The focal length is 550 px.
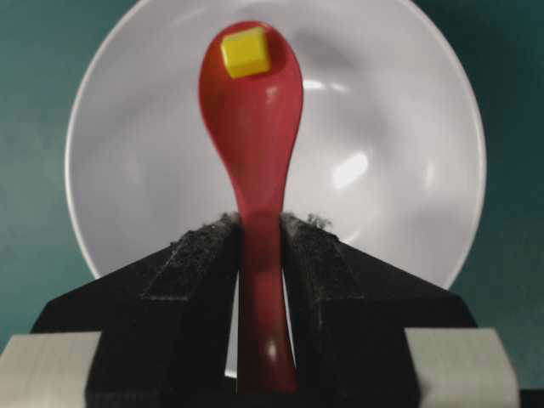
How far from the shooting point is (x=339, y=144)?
0.809 feet

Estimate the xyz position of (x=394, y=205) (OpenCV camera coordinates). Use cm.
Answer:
(5.4, -0.3, 23.5)

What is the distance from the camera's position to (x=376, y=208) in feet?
0.795

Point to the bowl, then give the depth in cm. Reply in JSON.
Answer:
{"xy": [408, 111], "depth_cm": 22.0}

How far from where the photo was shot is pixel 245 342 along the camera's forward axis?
0.501 feet

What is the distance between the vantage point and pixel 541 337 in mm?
243

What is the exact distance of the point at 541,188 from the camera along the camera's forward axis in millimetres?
241

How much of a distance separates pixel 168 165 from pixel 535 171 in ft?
0.528

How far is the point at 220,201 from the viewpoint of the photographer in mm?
255

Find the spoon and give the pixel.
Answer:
[252,127]

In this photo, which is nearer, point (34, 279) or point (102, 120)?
point (102, 120)

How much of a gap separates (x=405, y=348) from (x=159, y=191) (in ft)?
0.592

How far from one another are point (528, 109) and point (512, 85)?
0.012 meters

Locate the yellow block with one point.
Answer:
(247,51)

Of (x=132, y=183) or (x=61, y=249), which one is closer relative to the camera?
(x=132, y=183)

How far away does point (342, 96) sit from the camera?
0.787ft

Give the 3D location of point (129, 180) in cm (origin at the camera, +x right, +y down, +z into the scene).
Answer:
(-5.8, -1.3, 23.1)

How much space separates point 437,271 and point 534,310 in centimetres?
7.3

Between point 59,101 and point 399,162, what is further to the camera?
point 59,101

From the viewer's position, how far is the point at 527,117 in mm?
240
